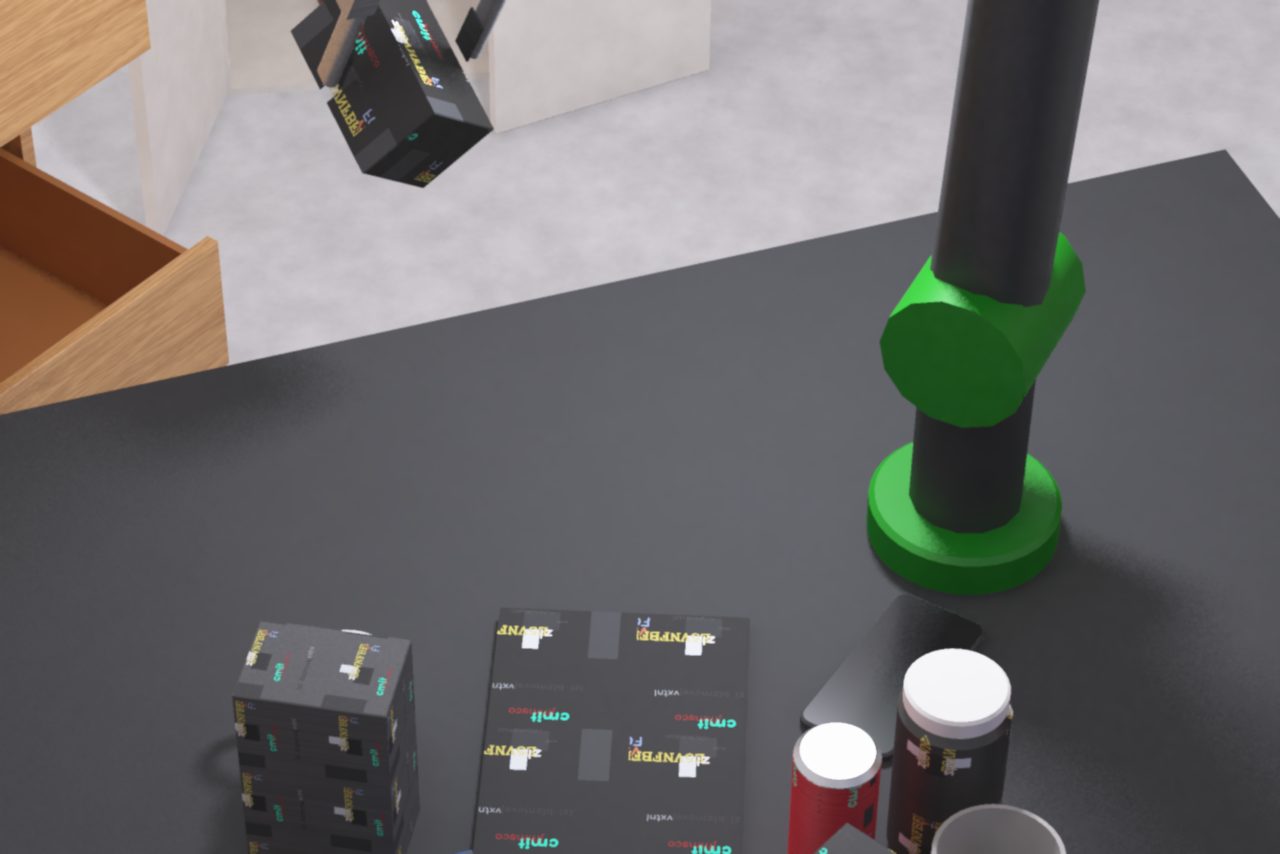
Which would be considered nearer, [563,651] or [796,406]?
[563,651]

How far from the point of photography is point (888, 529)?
2.333 m

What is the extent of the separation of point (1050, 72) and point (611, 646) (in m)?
0.498

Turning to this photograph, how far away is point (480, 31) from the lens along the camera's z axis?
2.341 meters

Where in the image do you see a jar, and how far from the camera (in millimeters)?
[947, 745], 2060 millimeters

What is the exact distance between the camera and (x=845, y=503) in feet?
7.876

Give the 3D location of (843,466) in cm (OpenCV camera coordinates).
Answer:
(14.5, 2.8, 242.9)

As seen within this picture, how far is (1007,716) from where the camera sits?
81.76 inches

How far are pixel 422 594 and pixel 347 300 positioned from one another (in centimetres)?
126.1

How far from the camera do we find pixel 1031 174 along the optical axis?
2120mm

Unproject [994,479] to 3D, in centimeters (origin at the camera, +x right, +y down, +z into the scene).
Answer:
(23.8, 3.5, 229.8)

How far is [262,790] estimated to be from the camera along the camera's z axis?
6.880 feet

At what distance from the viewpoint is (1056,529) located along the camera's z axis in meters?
2.342

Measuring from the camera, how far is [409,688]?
209.4cm

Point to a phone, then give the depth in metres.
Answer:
(886, 666), 2.271 metres

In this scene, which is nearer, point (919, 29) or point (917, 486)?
point (917, 486)

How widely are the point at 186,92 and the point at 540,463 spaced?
4.406 ft

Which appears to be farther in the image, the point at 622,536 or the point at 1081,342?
the point at 1081,342

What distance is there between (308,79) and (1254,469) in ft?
5.471
